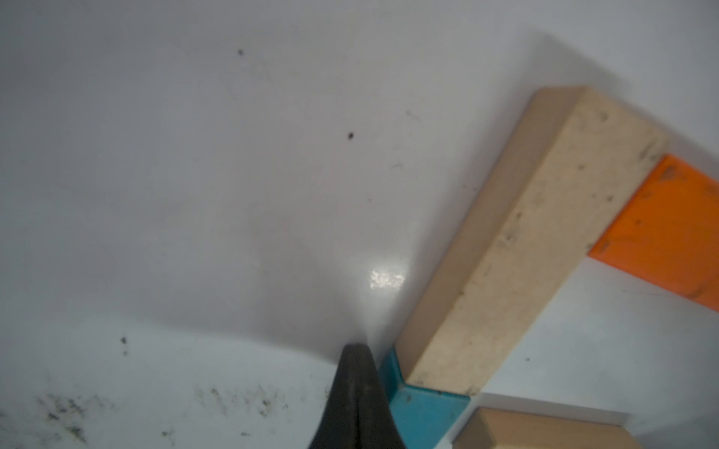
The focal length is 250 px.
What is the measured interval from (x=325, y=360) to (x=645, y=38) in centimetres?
12.7

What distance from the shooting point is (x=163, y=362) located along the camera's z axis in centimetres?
8.8

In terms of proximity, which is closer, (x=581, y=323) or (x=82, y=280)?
(x=82, y=280)

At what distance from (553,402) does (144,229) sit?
175 millimetres

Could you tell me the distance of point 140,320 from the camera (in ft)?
0.265

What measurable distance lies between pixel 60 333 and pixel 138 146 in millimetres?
68

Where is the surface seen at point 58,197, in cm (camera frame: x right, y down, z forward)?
(-7.6, -0.5, 6.4)

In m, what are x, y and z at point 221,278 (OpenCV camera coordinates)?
(-0.041, 0.017, 0.077)

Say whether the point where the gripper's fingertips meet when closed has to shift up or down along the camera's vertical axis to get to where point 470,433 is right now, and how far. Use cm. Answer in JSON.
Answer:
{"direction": "down", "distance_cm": 4.1}

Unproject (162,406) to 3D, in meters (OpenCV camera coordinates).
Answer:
(-0.074, 0.068, 0.097)

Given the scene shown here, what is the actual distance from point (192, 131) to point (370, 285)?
0.064 metres

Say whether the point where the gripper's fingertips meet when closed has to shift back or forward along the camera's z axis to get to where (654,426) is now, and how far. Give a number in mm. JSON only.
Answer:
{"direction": "forward", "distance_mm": 38}

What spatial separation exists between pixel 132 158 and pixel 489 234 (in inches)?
3.59

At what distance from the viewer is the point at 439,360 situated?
0.079 meters

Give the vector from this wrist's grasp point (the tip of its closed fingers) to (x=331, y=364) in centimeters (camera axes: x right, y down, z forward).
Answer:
(-0.9, 0.1, 0.1)

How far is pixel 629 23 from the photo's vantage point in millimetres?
59

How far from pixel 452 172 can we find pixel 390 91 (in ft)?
0.086

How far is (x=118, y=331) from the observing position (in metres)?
0.082

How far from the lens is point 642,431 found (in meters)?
0.134

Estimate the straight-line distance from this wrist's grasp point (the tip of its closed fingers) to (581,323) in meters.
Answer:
0.088

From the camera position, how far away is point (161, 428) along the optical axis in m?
0.101

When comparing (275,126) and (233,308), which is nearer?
(275,126)

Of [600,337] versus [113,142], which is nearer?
[113,142]

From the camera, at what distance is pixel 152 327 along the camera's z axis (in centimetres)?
8.2

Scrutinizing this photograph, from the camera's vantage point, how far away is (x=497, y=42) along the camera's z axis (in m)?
0.058
